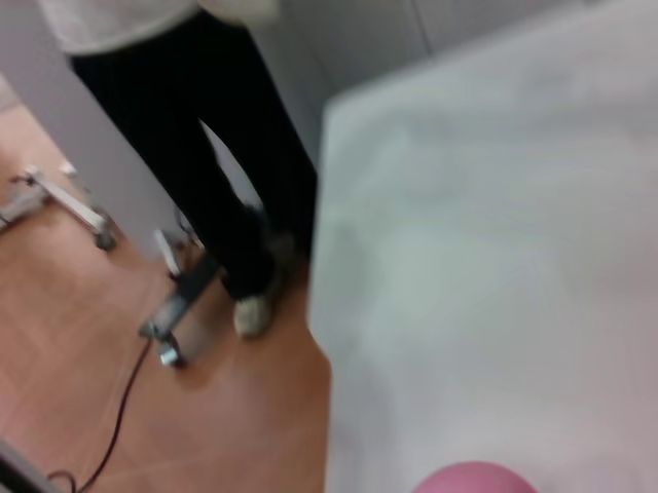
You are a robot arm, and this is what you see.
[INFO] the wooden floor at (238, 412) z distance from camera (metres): 1.7
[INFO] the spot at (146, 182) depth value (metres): 2.3
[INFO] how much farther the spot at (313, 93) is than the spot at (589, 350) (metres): 1.6
